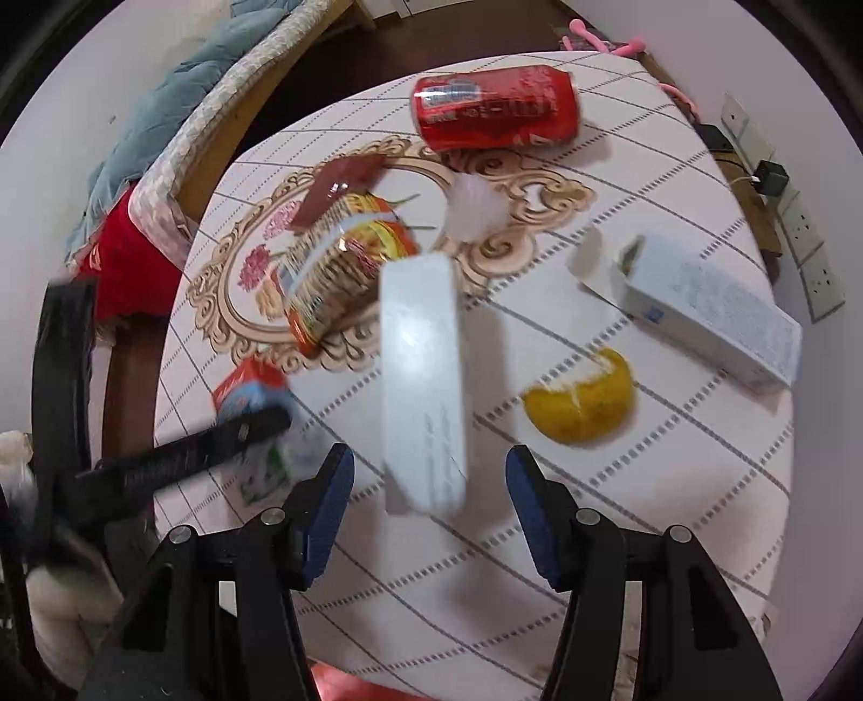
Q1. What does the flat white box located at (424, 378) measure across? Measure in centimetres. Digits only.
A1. 3.8

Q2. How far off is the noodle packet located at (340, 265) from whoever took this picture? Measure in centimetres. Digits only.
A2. 18.7

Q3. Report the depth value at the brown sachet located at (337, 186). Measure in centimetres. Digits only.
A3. 23.2

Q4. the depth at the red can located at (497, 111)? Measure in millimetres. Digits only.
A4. 156

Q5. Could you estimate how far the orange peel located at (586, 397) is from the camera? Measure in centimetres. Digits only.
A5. 13.0

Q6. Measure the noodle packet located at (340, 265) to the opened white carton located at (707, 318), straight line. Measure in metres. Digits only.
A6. 0.197

